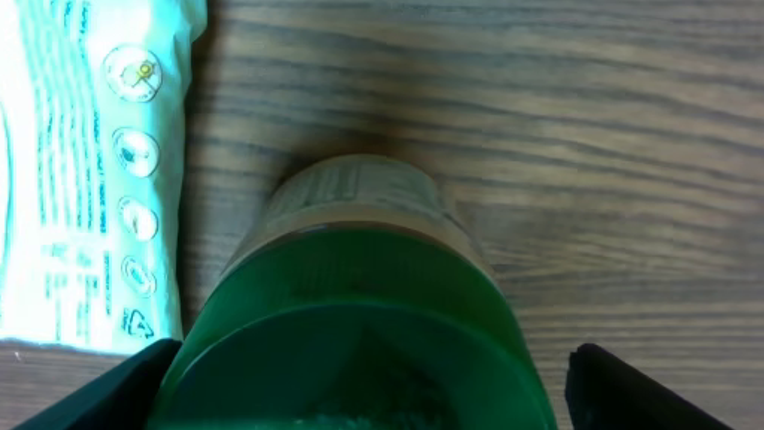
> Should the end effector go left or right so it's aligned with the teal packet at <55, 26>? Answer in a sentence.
In the photo, the teal packet at <55, 26> is found to the left of the gripper.
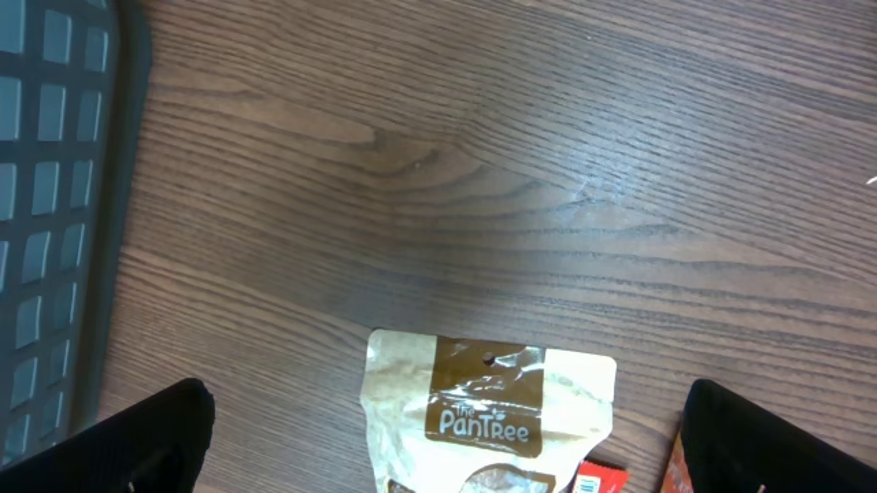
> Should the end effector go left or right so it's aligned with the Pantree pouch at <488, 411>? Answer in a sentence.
In the photo, the Pantree pouch at <488, 411> is found to the right of the gripper.
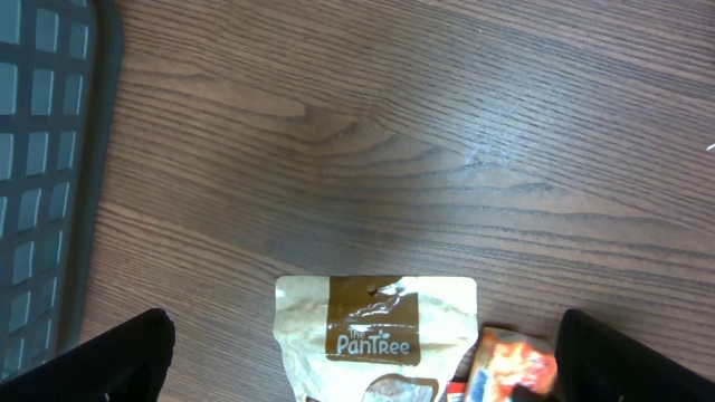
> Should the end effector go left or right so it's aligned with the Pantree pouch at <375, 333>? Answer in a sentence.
In the photo, the Pantree pouch at <375, 333> is found to the right of the gripper.
